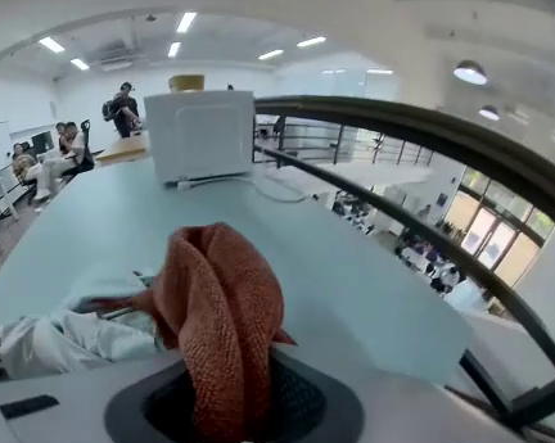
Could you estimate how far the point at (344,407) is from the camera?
Estimated at 4.6 cm.
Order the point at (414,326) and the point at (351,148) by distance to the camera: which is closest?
Closer: the point at (414,326)
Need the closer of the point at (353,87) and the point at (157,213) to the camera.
Closer: the point at (157,213)
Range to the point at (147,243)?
30.7 cm.
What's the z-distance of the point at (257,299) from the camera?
Roughly 8.7 cm.
